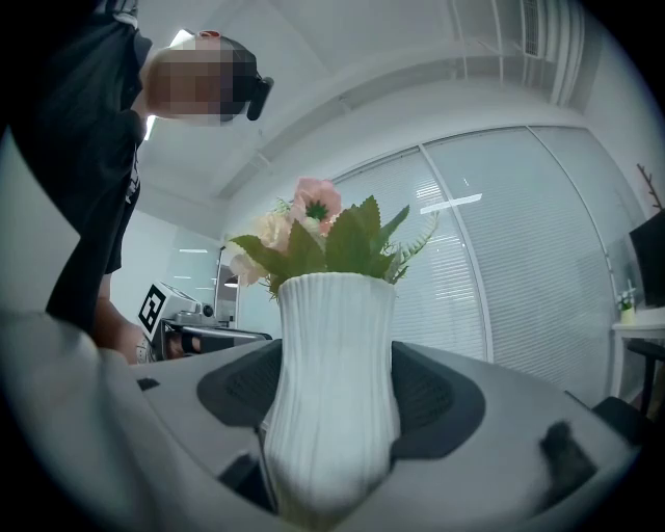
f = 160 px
distance from camera to the white ribbed vase at (333, 384)?
1: 66 millimeters
2: 116 millimeters
Answer:
1: 66 millimeters
Estimate the real-world distance between the surface at (442, 337) and the white ribbed vase at (333, 384).
1: 654 millimeters
2: 938 millimeters
Answer:
2: 938 millimeters
depth of the surface at (418, 136)
1: 702 millimeters
2: 1043 millimeters
Answer:
2: 1043 millimeters
distance camera the surface at (464, 327)
1: 659 millimeters
2: 335 millimeters
Answer:
1: 659 millimeters
Work out whether the surface at (418, 201) or the surface at (216, 254) is the more distant one.
1: the surface at (216, 254)
2: the surface at (418, 201)
Answer:
1: the surface at (216, 254)
the depth at the surface at (442, 337)?
1: 712 millimeters
2: 1313 millimeters
3: 386 millimeters
4: 209 millimeters
Answer:
1: 712 millimeters
What is the distance between the camera and the surface at (390, 160)?
1: 1148 millimeters
2: 650 millimeters
3: 368 millimeters
Answer:
1: 1148 millimeters
